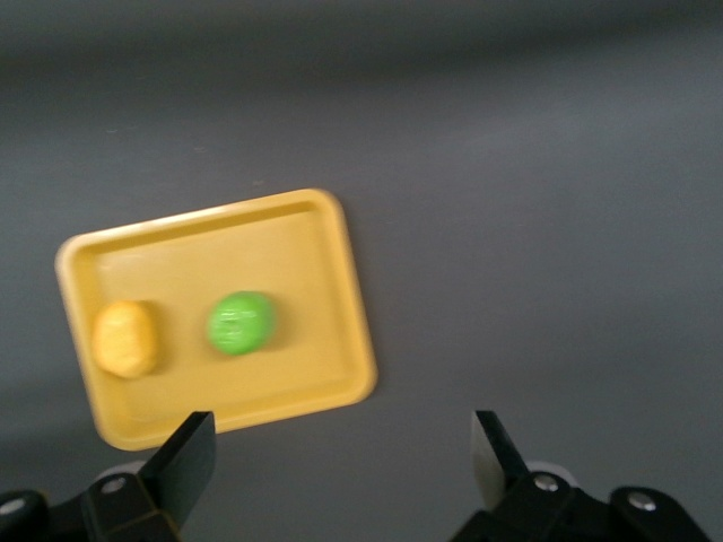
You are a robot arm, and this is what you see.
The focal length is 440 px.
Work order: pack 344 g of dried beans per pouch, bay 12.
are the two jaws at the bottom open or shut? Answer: The jaws are wide open.
need distance the point at [395, 158] to the tray located at [305, 260] Answer: 0.167 m
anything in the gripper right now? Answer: Nothing, it's empty.
If I drew a straight line from the point at [591, 68] to the point at [281, 227], how long would it be? Answer: 0.439 m
Checking: how far is the point at [626, 408] from the point at [510, 148]? Answer: 0.379 m
Work out how far the tray located at [305, 260] is from the camera's viewpoint. Answer: 0.537 m
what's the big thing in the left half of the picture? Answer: It's a shallow yellow rectangular tray with rounded corners.
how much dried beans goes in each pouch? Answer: Each pouch gets 344 g of dried beans.
